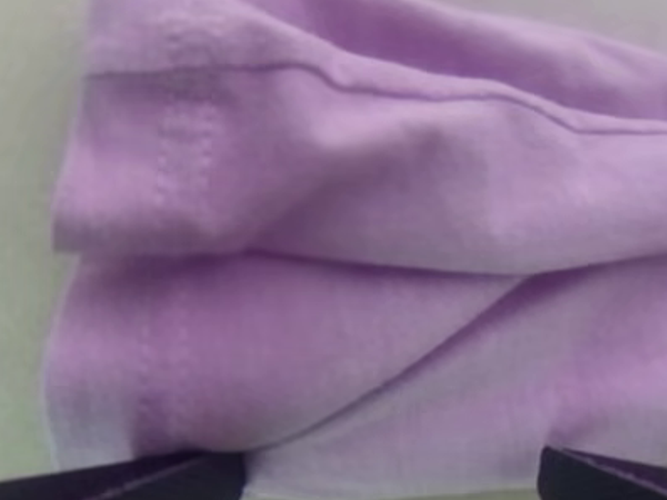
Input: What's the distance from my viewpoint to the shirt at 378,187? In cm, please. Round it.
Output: approx. 10 centimeters
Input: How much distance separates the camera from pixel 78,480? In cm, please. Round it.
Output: approx. 7 centimeters
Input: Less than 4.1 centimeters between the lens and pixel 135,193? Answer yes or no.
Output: no
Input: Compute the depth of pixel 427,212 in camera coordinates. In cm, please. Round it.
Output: approx. 11 centimeters
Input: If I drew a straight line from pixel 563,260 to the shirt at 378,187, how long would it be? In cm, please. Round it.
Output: approx. 4 centimeters
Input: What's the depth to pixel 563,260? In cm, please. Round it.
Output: approx. 11 centimeters
